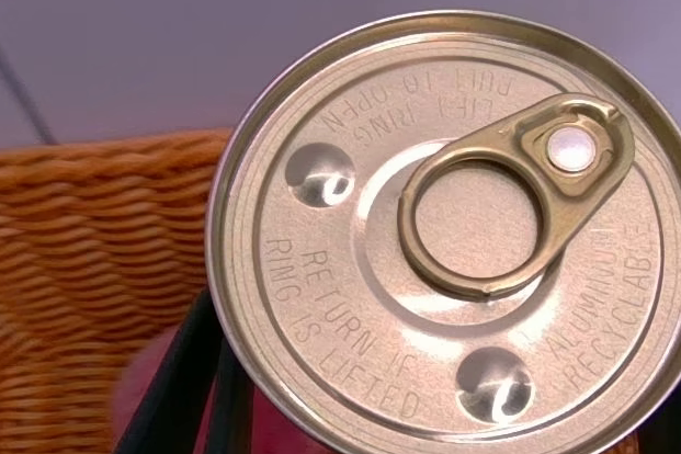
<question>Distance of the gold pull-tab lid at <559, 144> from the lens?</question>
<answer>0.096 m</answer>
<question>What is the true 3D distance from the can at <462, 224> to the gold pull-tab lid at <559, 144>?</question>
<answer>0.018 m</answer>
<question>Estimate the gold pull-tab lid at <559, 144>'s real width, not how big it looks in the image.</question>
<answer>0.019 m</answer>
